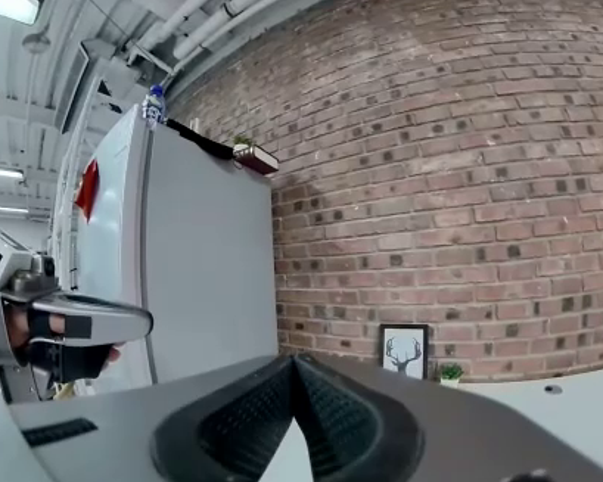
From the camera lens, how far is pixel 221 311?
0.590 metres

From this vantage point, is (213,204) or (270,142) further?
(270,142)

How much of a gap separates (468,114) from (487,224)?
36.6cm

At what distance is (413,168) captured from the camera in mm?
670

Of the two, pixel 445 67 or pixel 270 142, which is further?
pixel 270 142

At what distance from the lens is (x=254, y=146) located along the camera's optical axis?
68.2 centimetres

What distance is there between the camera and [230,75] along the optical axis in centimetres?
117.3

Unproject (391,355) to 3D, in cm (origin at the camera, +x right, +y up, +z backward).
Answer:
(28.8, -36.3, -63.7)

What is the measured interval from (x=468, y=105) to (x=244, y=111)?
40.12 inches

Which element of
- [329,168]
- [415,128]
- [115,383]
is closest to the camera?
[115,383]

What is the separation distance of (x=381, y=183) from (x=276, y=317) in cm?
65.9

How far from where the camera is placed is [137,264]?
392 millimetres

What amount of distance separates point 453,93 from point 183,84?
1.859 m

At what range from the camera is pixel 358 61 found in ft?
2.544

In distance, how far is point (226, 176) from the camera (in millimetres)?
650

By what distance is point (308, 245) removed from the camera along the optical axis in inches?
33.16

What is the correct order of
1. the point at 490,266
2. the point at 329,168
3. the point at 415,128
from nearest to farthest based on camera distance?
the point at 490,266, the point at 415,128, the point at 329,168

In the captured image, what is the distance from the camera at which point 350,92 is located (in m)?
0.789

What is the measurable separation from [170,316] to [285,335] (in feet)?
1.739

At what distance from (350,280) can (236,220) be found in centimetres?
43.0

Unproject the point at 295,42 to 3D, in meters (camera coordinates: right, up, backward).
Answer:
(-0.021, 1.042, -0.946)

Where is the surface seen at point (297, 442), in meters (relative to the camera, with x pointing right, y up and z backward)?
(-0.006, -0.458, -0.401)
